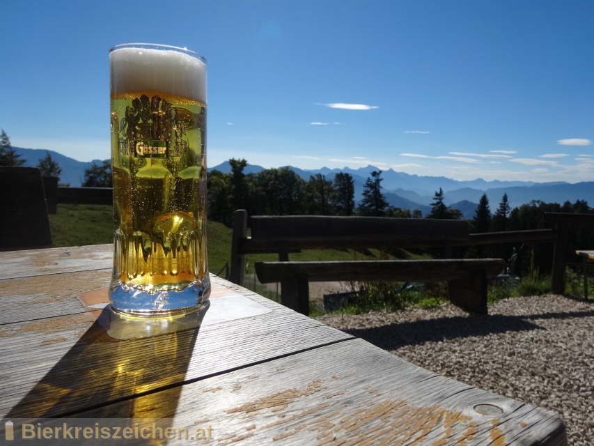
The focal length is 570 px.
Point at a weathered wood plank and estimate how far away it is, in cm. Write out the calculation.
Pixel: (379, 269)
Endpoints: (255, 271), (504, 265)
Span in the image = √((504 - 255)² + (271 - 265)²) = 249 px
Physical span ≈ 171.1 cm
Distance from the camera = focal length · physical span / span in the image = 570 · 171.1 / 249 = 391.7 cm
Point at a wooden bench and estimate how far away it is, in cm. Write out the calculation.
Pixel: (358, 239)
Endpoints: (232, 245), (504, 266)
Span in the image = √((504 - 232)² + (266 - 245)²) = 273 px
Physical span ≈ 194.9 cm
Distance from the camera = focal length · physical span / span in the image = 570 · 194.9 / 273 = 406.9 cm
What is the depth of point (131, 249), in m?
2.416
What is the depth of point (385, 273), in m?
3.918
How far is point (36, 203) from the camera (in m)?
3.048
